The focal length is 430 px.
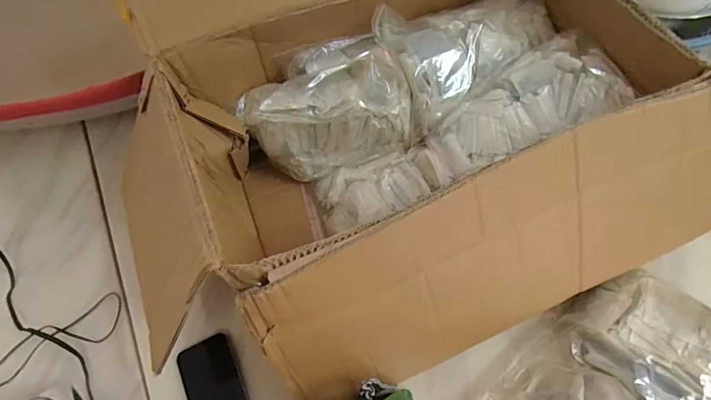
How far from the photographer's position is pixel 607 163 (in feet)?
1.46

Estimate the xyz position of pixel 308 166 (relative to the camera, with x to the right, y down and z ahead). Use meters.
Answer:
(-0.070, -0.050, 0.646)

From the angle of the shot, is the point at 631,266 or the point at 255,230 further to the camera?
the point at 255,230

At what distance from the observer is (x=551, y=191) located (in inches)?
17.33

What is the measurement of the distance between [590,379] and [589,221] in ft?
0.62

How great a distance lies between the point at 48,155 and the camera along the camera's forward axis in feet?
2.44

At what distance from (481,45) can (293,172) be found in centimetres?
32.8

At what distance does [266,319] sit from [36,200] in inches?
21.06

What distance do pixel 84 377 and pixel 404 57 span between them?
0.61m

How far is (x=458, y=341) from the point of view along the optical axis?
19.82 inches

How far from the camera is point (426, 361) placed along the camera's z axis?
50.3 cm

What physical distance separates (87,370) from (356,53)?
0.57 meters

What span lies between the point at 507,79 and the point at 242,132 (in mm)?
373

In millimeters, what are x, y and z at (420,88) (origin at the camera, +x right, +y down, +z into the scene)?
(90, -156, 598)

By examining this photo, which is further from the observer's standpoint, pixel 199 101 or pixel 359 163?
pixel 359 163

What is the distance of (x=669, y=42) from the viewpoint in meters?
0.49

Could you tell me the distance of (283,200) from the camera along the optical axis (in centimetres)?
66.9

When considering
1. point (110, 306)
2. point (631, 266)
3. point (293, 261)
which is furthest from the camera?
point (110, 306)

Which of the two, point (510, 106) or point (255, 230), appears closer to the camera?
point (510, 106)

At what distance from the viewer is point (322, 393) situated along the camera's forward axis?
480 mm

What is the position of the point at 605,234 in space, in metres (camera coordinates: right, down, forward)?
(0.290, 0.041, 0.495)

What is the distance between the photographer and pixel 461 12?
0.64 m

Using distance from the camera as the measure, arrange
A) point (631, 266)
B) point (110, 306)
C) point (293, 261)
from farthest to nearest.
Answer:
point (110, 306) → point (631, 266) → point (293, 261)
